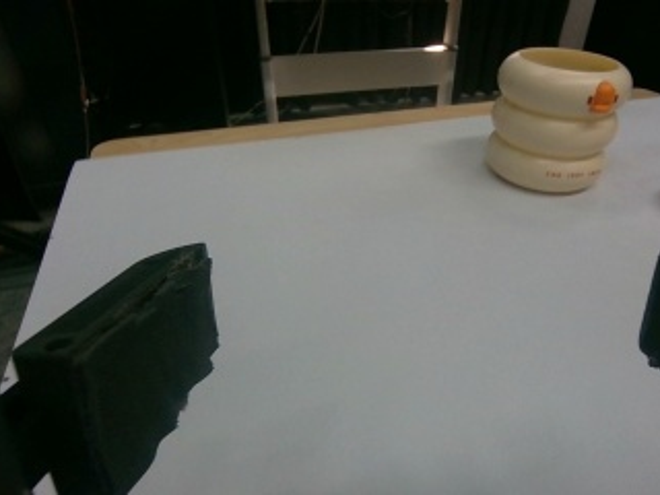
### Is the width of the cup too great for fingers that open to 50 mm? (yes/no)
Yes.

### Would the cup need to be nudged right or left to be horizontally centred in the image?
Left.

